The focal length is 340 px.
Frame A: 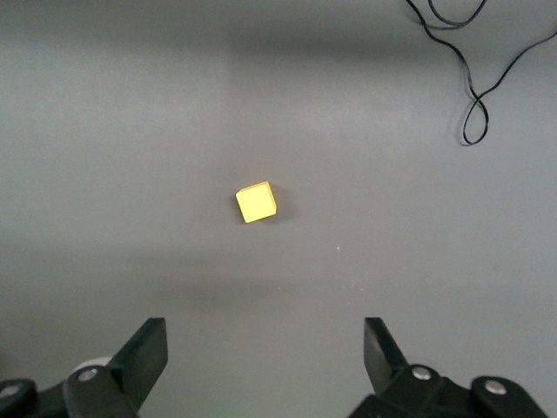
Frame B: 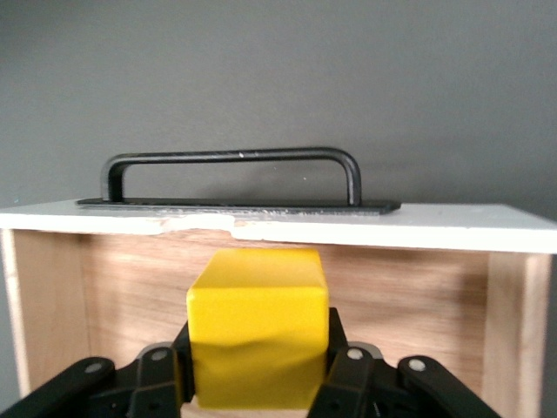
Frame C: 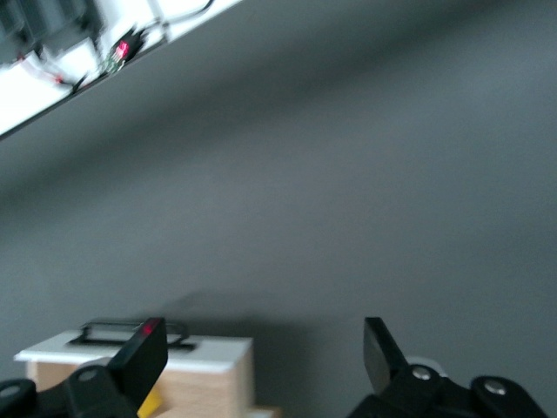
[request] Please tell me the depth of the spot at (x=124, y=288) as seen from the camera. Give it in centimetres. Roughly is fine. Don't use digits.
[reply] Sixty-three centimetres.
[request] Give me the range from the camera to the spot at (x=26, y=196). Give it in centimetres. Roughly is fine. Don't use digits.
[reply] Sixty-five centimetres.
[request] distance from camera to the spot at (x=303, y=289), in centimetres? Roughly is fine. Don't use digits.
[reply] Fifty-six centimetres.
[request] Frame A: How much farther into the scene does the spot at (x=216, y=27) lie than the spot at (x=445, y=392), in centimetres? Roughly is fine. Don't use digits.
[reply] Forty-three centimetres.
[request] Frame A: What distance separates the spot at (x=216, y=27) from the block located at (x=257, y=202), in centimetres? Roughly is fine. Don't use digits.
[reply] Twenty-nine centimetres.
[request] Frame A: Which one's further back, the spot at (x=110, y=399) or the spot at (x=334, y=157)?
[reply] The spot at (x=334, y=157).
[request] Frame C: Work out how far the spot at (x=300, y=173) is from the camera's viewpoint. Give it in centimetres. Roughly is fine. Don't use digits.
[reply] Fifty-five centimetres.
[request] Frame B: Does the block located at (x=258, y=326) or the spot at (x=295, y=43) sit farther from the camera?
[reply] The spot at (x=295, y=43).
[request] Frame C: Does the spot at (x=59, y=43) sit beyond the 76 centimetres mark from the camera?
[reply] No.
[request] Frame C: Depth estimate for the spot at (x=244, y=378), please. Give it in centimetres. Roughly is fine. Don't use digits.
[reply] Forty-nine centimetres.
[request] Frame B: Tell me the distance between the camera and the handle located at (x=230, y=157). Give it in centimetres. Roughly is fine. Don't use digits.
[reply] Twenty centimetres.
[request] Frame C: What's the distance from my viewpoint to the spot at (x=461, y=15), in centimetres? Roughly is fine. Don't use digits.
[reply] Forty-nine centimetres.
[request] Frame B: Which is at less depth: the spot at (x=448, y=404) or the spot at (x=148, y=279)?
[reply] The spot at (x=448, y=404).
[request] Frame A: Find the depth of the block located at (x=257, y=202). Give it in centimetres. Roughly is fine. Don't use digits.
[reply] Fifty-two centimetres.
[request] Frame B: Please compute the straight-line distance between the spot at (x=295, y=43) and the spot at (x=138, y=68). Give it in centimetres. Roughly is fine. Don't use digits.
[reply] Sixteen centimetres.
